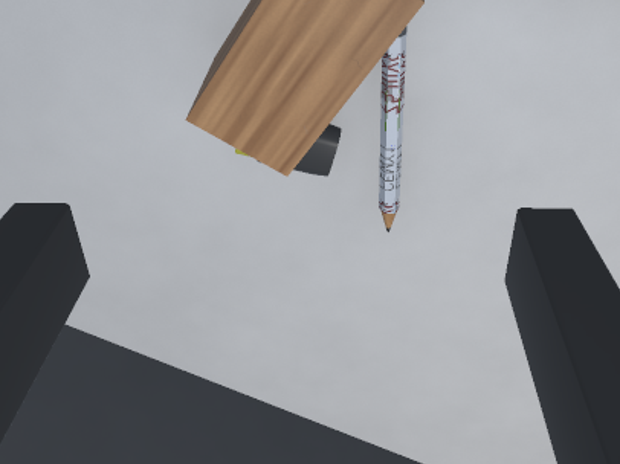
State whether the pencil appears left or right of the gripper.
right
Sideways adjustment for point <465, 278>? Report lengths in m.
right by 0.067
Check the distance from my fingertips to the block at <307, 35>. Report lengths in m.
0.105
